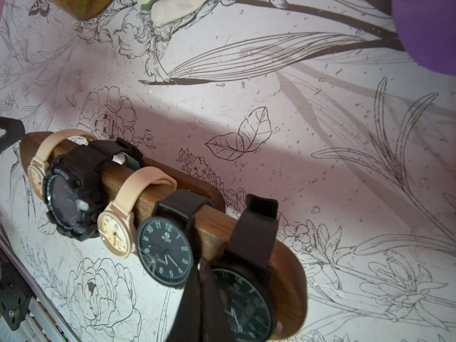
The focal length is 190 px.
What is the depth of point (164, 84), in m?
0.223
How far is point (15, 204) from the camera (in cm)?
33.9
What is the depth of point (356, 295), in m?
0.148
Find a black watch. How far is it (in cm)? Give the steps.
Position in the image: (76, 200)
Opposite edges: (52, 160), (107, 196)
Size in pixels = √((107 − 52)² + (196 − 160)²) = 66 px
Real size ≈ 4.4 cm
Depth = focal length × real size ÷ size in pixels = 190 × 4.4 ÷ 66 = 12.7 cm
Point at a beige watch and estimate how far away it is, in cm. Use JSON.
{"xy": [116, 219], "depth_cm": 12.0}
